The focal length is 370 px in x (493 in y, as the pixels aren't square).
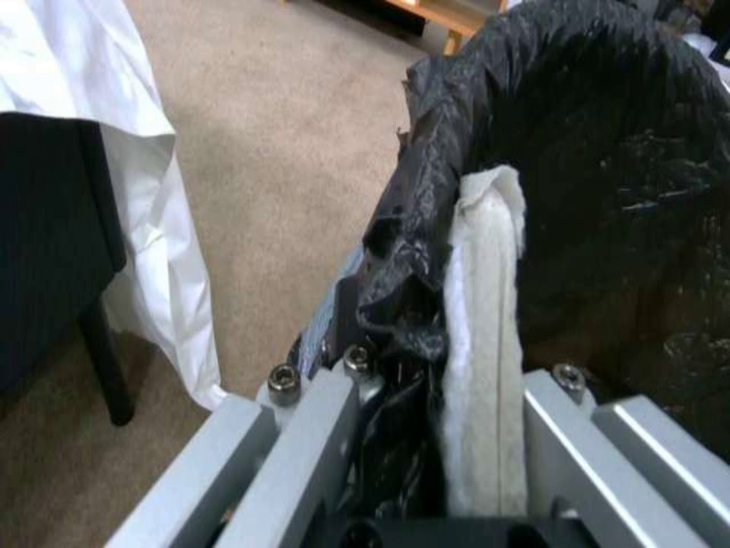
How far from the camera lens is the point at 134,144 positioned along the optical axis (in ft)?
1.077

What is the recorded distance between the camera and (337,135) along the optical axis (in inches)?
39.44

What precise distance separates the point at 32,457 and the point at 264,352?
0.926 ft

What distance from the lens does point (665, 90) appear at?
0.148 meters

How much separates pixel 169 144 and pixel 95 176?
6.2 centimetres

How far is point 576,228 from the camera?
0.613ft

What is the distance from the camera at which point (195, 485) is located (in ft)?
0.222

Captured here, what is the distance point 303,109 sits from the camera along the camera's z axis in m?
1.036

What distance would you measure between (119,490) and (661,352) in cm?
52.5

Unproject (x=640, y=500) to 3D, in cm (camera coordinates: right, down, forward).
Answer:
(4.5, 2.8, 6.1)

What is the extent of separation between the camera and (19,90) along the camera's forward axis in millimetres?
184

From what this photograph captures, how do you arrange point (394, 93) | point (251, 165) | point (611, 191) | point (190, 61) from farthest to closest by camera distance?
point (394, 93), point (190, 61), point (251, 165), point (611, 191)

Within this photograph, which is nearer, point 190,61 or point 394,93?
point 190,61

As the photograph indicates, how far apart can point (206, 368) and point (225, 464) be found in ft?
1.450

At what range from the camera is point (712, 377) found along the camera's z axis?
0.605 feet

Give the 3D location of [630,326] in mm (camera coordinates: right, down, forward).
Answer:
(144, 22, 202)

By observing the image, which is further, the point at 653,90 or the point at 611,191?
the point at 611,191

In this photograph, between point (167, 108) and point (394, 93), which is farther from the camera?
point (394, 93)

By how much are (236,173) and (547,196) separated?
2.457ft

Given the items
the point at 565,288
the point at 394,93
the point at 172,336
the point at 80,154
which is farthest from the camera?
the point at 394,93

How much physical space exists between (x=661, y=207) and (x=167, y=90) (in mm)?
1049

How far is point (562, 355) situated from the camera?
0.219 meters

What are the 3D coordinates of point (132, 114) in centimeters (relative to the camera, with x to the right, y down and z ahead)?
(-16.8, -8.6, 26.8)
